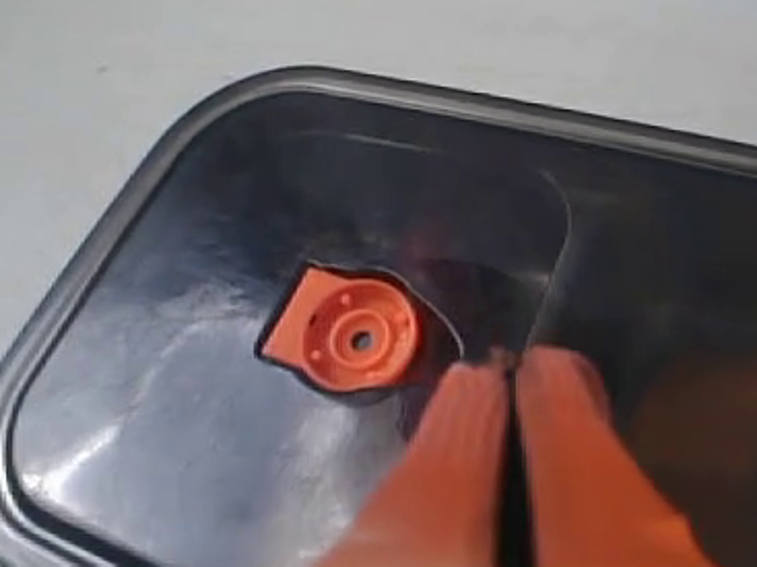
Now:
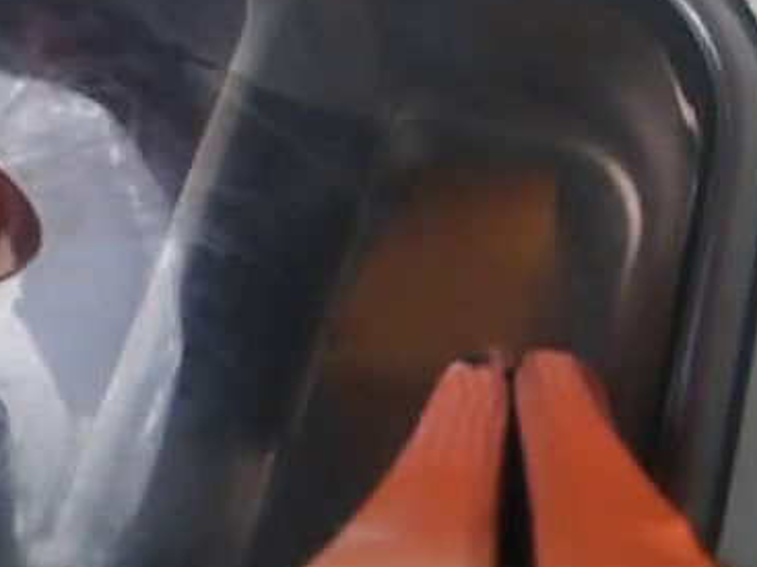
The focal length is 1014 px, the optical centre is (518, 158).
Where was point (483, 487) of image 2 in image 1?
on the gripper
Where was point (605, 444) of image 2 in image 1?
on the gripper
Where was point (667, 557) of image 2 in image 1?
on the gripper
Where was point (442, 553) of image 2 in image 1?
on the gripper
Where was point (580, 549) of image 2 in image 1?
on the gripper
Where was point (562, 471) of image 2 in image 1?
on the gripper
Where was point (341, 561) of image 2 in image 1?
on the gripper
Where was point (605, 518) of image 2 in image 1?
on the gripper
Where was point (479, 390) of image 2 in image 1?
on the gripper
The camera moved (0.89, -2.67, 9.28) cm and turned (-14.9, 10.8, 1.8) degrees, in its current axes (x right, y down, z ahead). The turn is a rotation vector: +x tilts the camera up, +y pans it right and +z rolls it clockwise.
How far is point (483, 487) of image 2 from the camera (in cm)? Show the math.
Same point in image 1: it moves with the camera, so can't triangulate
Depth by eye ≈ 8.6 cm
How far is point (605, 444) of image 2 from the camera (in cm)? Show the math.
Same point in image 1: it moves with the camera, so can't triangulate
Depth by eye ≈ 9.4 cm
